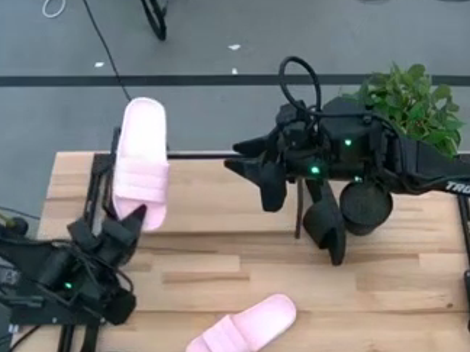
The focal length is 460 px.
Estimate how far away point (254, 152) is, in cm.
71.2
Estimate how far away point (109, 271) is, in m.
0.798
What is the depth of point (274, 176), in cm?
59.5
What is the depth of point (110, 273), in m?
0.798
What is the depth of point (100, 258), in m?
0.795
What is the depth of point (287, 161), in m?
0.649
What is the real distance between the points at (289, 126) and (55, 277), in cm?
44.1
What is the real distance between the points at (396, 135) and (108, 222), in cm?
47.2
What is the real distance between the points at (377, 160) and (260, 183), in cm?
15.5
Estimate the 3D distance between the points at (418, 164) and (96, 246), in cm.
54.8
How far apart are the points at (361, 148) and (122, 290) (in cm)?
44.1
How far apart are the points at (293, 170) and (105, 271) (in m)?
0.385
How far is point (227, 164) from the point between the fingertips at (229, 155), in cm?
2.6
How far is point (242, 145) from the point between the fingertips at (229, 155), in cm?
2.7
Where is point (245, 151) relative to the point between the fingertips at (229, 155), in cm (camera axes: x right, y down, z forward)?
2.3, -0.9, 1.6
